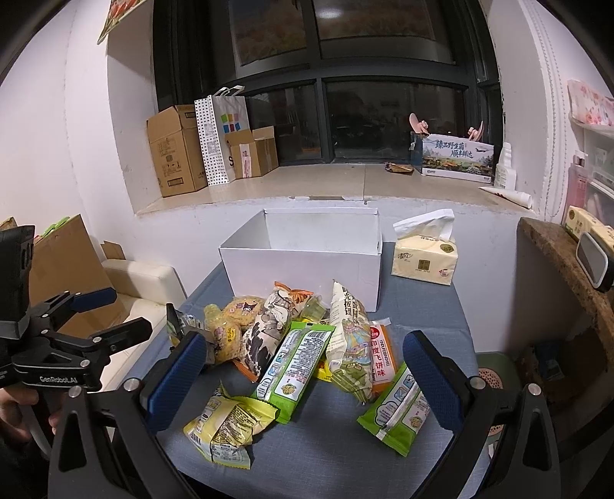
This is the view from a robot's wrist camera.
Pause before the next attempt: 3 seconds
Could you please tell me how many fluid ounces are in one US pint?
16 fluid ounces
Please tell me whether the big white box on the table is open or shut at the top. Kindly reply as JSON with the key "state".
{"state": "open"}
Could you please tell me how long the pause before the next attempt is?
3 seconds
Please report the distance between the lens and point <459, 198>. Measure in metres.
Around 0.513 m
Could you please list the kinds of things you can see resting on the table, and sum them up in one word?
Groceries
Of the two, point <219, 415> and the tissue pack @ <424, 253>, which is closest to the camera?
Point <219, 415>
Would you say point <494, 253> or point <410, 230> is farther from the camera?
Point <494, 253>
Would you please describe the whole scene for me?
A table with a blue-grey covering stands in front of a wide windowsill, holding a white box and a pile of colourful packets. Cardboard boxes, a bag and other items sit on the sill beneath a dark-framed window. Black gripper parts with blue pads reach in from both sides.
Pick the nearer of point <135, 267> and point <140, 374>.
Point <140, 374>
